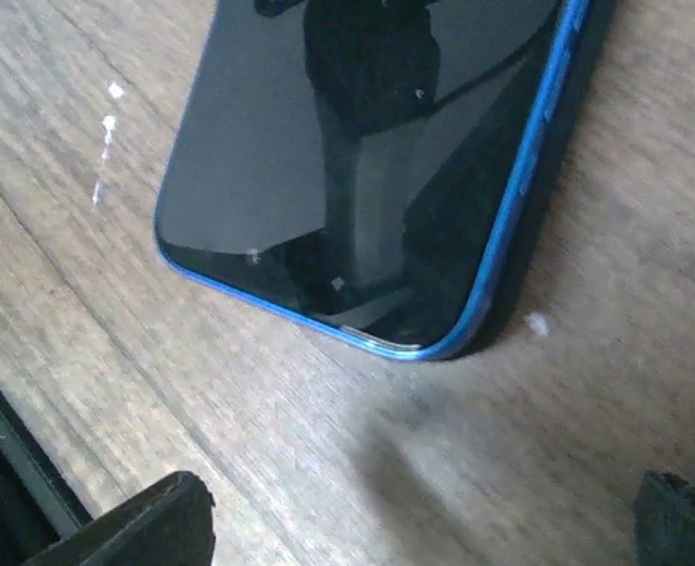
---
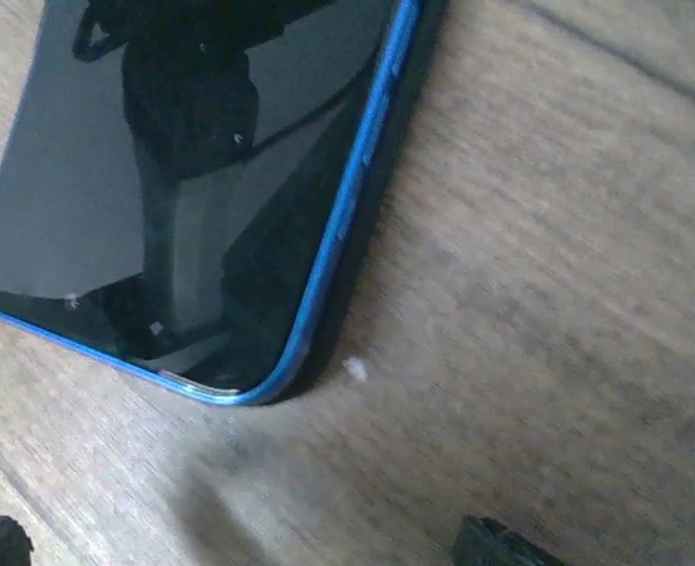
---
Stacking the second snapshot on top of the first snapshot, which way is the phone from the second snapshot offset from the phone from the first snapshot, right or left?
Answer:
Left.
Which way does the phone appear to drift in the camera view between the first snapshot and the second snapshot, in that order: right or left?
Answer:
Left.
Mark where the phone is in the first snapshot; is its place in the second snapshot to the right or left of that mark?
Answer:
Left.
